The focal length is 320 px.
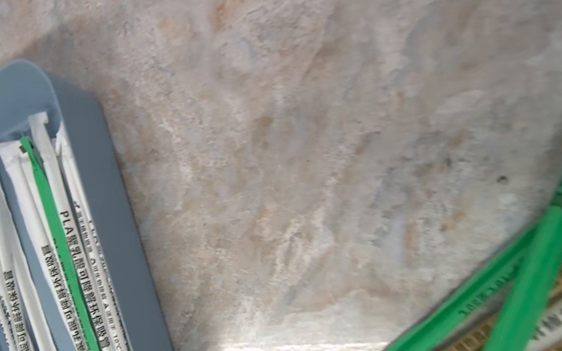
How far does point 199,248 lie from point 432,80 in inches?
5.61

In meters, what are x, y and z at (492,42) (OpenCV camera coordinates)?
(0.086, -0.050, 0.151)

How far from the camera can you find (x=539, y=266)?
5.42 inches

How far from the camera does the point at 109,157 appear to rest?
0.188 metres

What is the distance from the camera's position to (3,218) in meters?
0.215

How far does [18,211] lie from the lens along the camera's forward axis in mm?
218

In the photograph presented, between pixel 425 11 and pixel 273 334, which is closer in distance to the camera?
pixel 425 11

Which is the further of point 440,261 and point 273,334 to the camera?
point 273,334

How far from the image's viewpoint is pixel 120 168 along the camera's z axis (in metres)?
0.197

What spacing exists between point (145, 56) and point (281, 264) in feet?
0.453

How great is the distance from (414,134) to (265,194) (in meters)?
0.076

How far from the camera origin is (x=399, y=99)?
16.0 cm

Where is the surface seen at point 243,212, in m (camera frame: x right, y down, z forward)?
(-0.022, 0.020, 0.179)

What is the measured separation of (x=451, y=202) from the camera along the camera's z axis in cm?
15.6

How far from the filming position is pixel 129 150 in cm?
19.5

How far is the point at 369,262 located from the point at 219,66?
12.5cm

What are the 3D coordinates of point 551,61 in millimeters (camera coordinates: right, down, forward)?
(106, -41, 147)

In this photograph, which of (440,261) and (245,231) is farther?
(245,231)

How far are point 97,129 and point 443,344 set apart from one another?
0.215 metres

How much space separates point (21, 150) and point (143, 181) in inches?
3.80

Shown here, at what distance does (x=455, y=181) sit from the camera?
155mm
